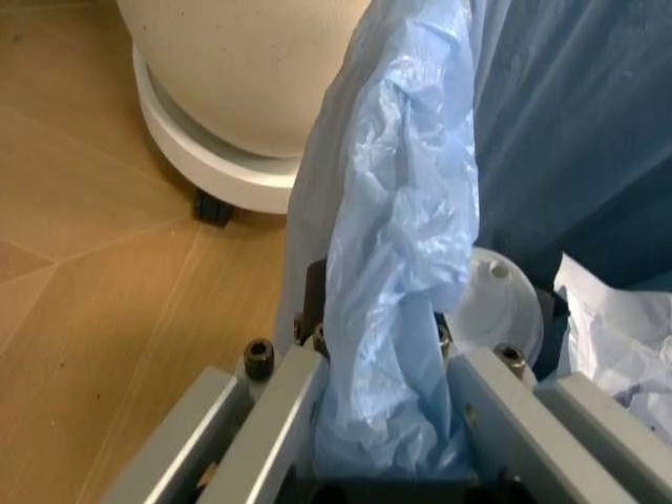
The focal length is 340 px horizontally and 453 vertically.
What's the distance from my viewpoint to the spot at pixel x=83, y=237?
[A] 98.9 centimeters [B] 46.3 centimeters
B
How far does the camera sit from the spot at pixel x=148, y=164?
[A] 15.0 centimeters [B] 28.3 centimeters [C] 53.2 centimeters [D] 8.0 centimeters
C
What's the depth of the spot at pixel x=155, y=343 in this frame?
[A] 20.8 centimeters [B] 43.1 centimeters
B
Need depth of the spot at pixel x=65, y=264 from the camera.
[A] 44.3 centimeters [B] 22.4 centimeters
A
How far from the camera would you say the spot at pixel x=164, y=63 is?
[A] 8.7 centimeters [B] 4.2 centimeters [C] 17.8 centimeters [D] 36.3 centimeters
D
How far away from the viewer does the spot at pixel x=133, y=130 sit?
[A] 55.0 centimeters [B] 116.7 centimeters [C] 25.9 centimeters [D] 247.6 centimeters
A
How far away does the spot at pixel x=156, y=39 sit from the point where this was shot?
[A] 34.7 centimeters [B] 60.2 centimeters
A
